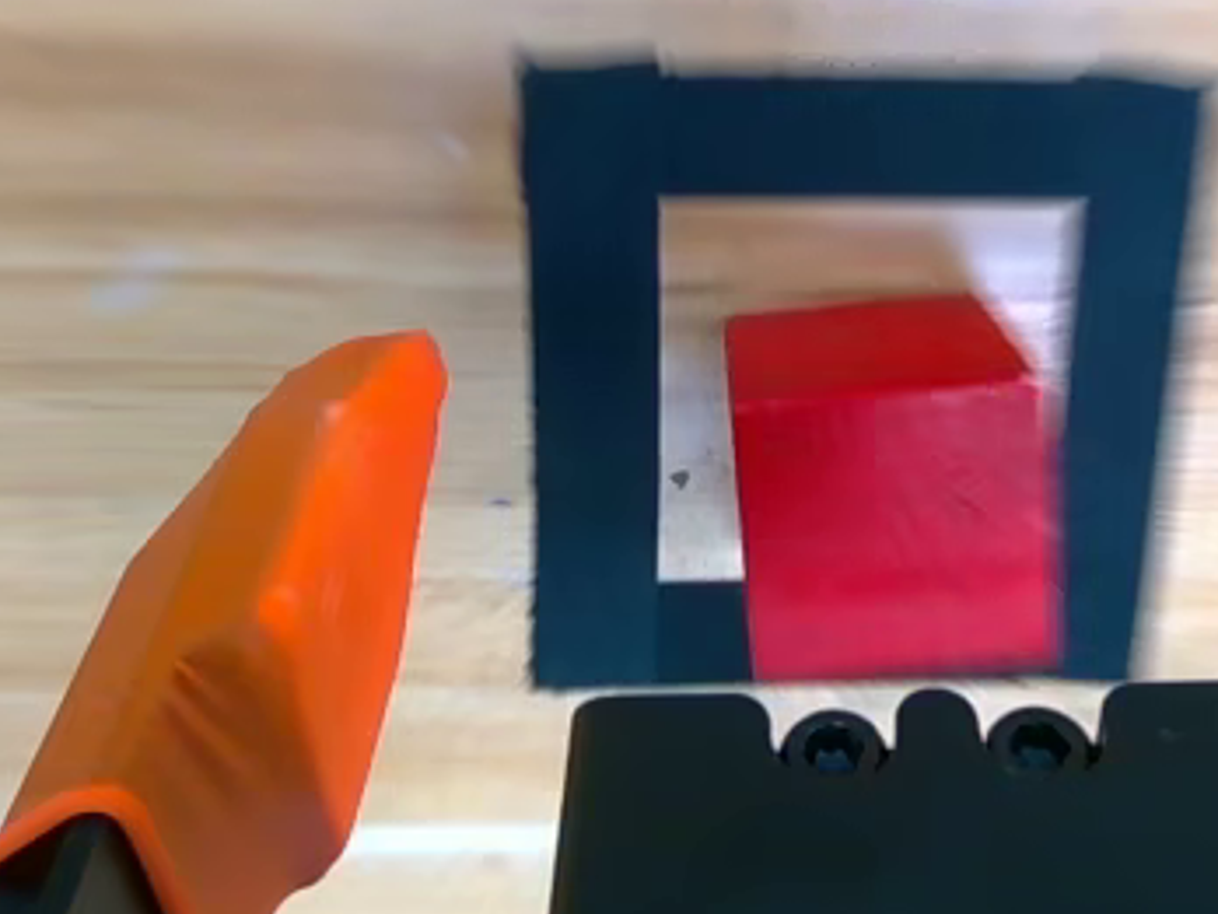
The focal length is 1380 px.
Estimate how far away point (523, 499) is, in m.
0.219
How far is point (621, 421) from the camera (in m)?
0.216
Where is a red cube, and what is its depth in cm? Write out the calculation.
Location: (890, 425)
Edges: (741, 502), (1055, 477)
Span in pixels = sqrt((1055 - 741)^2 + (502 - 477)^2) = 315 px
Actual span: about 4.1 cm
Depth = focal length * actual span / span in pixels = 1380 * 4.1 / 315 = 18.0 cm
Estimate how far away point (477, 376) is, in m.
0.213
